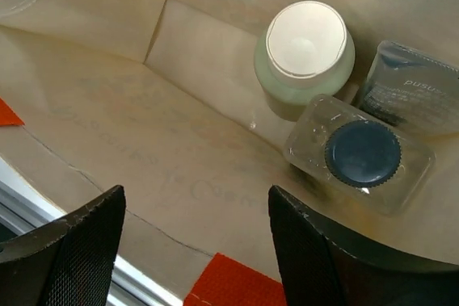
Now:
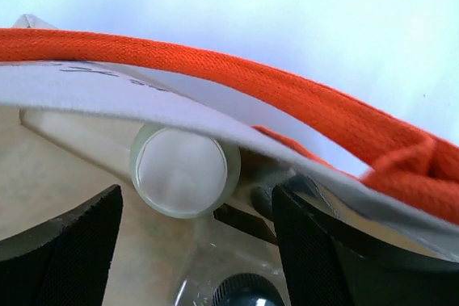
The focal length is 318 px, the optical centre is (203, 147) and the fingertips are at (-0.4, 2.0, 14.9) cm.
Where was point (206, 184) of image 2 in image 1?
[326, 47]
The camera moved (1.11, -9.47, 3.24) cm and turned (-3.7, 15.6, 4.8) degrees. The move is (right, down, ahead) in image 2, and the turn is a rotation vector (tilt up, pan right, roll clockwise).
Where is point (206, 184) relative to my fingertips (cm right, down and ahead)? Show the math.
Same point in image 1: (326, 47)
Lens distortion: small
With the camera's turn undone = (326, 47) rotated by (3.7, -15.6, -4.8) degrees = (227, 25)
Parallax in y = 25 - 184 = -159 px
Pixels from centre = 25 - 147 = -122 px
Depth = (focal length * move down - pixels from centre * move ahead) / parallax = (318 * (-9.47) - (-122) * 3.24) / (-159) = (-3011.46 - (-395.28)) / (-159) = -2616.18 / (-159) = 16.5 cm
Right of the camera = (x - centre x) * depth / focal length = (206 - 203) * 16.5 / 318 = 0.2 cm
Down from the camera = (y - centre y) * depth / focal length = (184 - 147) * 16.5 / 318 = 1.9 cm
Offset = (right, down, depth) - fingertips = (0.2, 1.9, 16.5) - (-0.4, 2.0, 14.9) = (0.6, -0.1, 1.6) cm
Between the fingers? maybe
